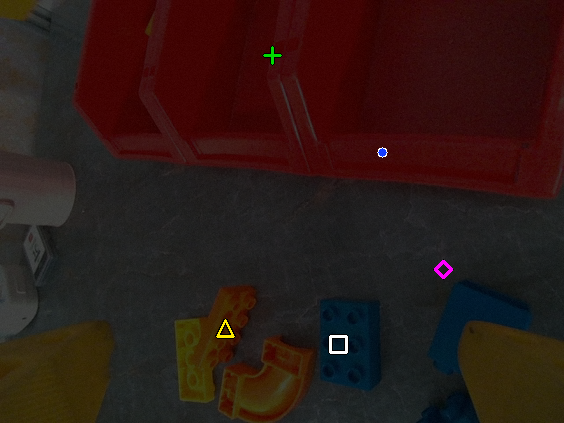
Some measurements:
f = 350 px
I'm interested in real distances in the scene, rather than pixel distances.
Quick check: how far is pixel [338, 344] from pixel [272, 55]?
7 in.
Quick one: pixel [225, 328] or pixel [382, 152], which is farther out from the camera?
Pixel [225, 328].
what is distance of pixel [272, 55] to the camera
7 in.
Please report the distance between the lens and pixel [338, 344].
8 in.
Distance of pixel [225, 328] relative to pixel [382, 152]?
7 in.
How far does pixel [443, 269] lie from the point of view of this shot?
8 in.
